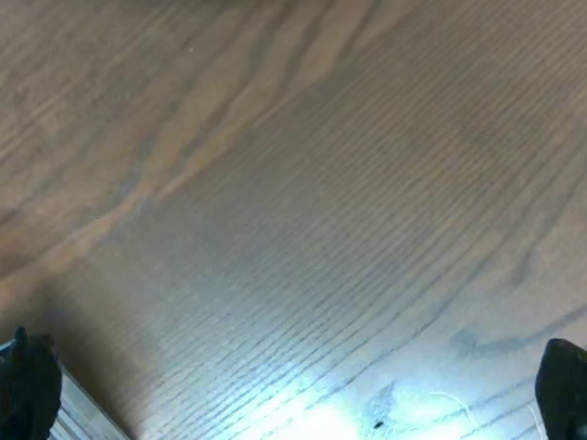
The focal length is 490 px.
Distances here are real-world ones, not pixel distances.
### For the log: distance between point 90,23 and point 294,321? Roughly is fine.
about 22 centimetres

### Point 294,321 — depth? Roughly is fine.
about 31 centimetres

### How far back from the lens is point 90,23? Roughly is fine.
about 29 centimetres

